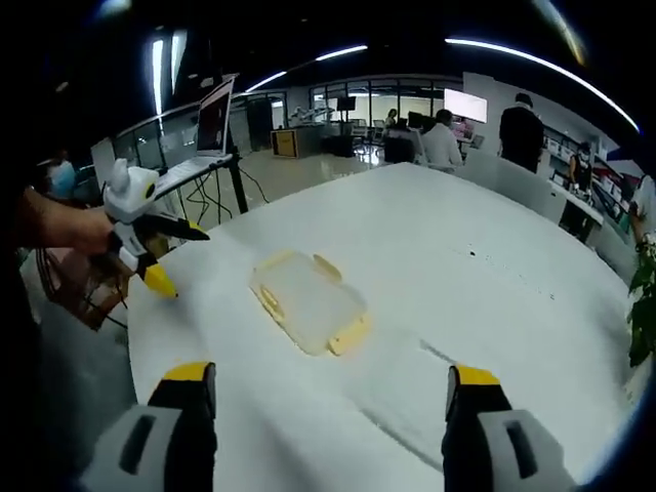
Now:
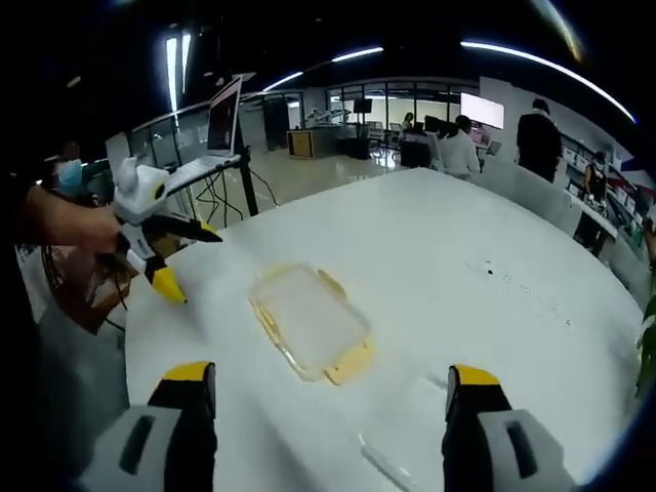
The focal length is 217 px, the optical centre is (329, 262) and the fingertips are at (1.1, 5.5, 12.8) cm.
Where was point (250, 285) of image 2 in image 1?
[248, 274]
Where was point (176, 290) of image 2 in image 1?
[170, 286]
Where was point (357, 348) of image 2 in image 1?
[355, 323]
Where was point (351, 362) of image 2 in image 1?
[349, 334]
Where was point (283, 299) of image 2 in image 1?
[283, 282]
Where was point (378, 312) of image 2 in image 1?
[371, 291]
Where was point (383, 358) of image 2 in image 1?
[379, 330]
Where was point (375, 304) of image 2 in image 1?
[369, 285]
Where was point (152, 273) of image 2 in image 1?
[144, 269]
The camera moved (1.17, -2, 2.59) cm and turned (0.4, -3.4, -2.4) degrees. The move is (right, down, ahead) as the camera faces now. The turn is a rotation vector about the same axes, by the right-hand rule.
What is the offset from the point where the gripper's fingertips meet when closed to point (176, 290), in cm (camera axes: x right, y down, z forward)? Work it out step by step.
Same point in image 1: (170, 286)
Lens distortion: too large to triangulate
Depth by eye ≈ 20.1 cm
Right of the camera ≈ -17.5 cm
Down from the camera ≈ 3.2 cm
From the fingertips = (right, down, depth) - fingertips = (-17.5, 3.2, 20.1) - (1.1, 5.5, 12.8) = (-18.6, -2.3, 7.3) cm
Is that point where the fingertips would close? no
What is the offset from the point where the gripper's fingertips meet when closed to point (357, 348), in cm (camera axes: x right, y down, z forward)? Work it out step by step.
Same point in image 1: (355, 323)
Lens distortion: too large to triangulate
Depth by eye ≈ 22.7 cm
Right of the camera ≈ 3.1 cm
Down from the camera ≈ 9.5 cm
From the fingertips = (right, down, depth) - fingertips = (3.1, 9.5, 22.7) - (1.1, 5.5, 12.8) = (2.0, 4.0, 9.9) cm
Is that point where the fingertips would close? no
